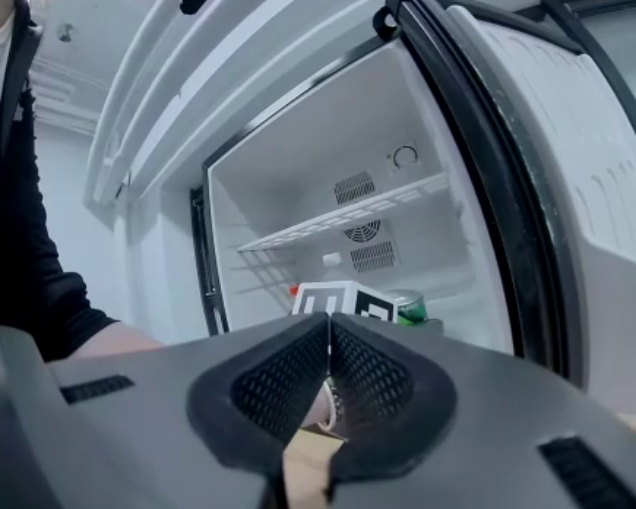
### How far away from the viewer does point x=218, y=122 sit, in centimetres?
It's roughly 100.9 cm from the lens.

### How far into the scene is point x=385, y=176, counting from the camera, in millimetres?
I'd estimate 389 mm.

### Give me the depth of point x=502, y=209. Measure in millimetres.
The camera is 118 mm from point x=502, y=209.

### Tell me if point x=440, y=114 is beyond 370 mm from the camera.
No

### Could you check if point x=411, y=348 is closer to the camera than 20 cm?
Yes

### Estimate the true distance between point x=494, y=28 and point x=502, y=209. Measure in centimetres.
It comes to 21.5 cm.

